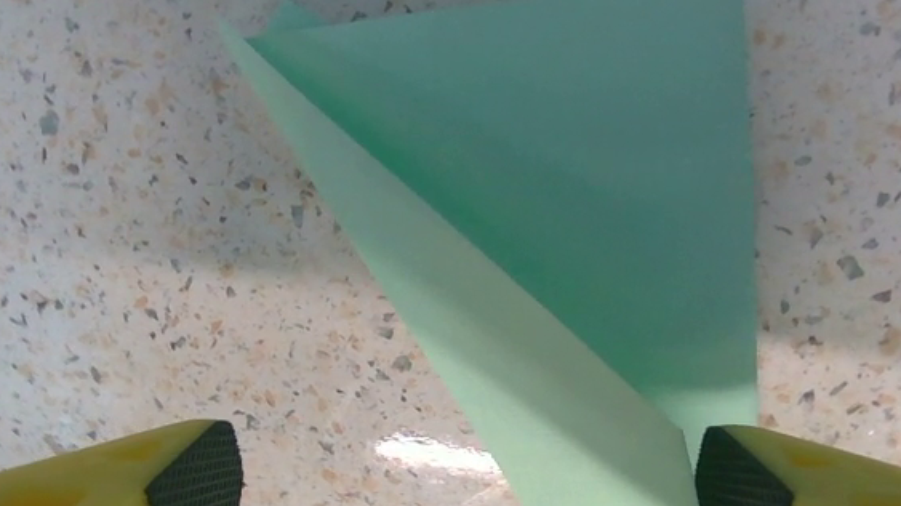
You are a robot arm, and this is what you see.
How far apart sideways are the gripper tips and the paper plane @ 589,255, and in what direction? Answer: right by 22 millimeters
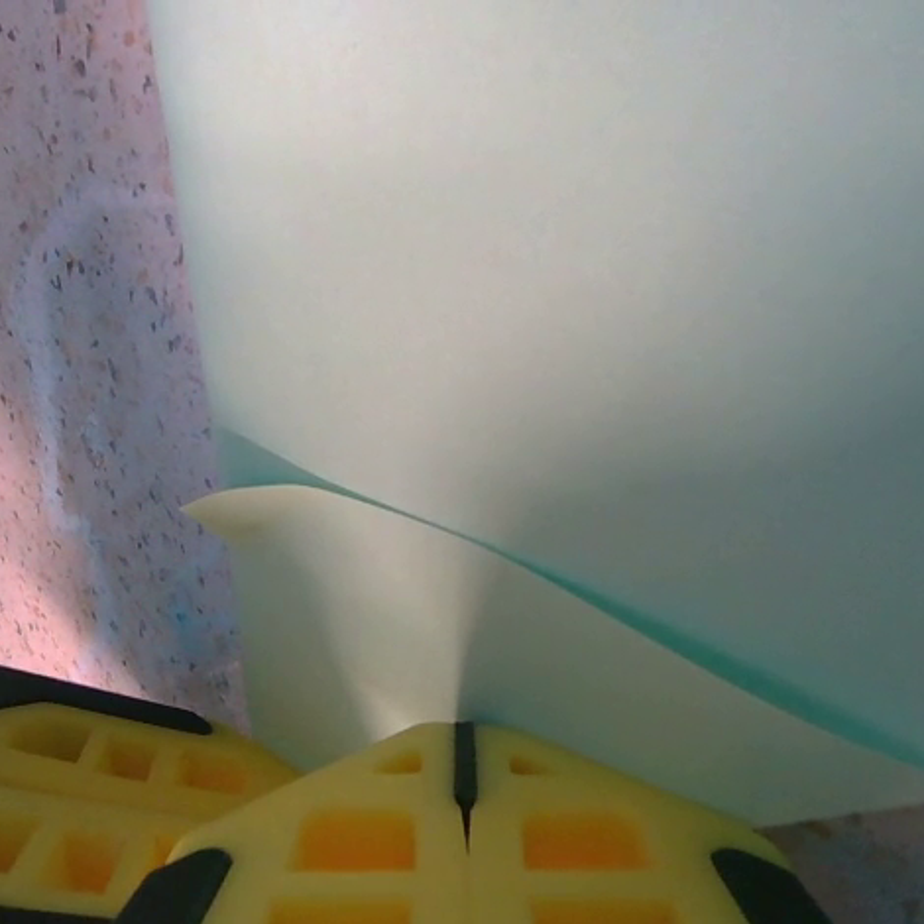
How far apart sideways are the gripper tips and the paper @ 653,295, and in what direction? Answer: right by 15 millimeters
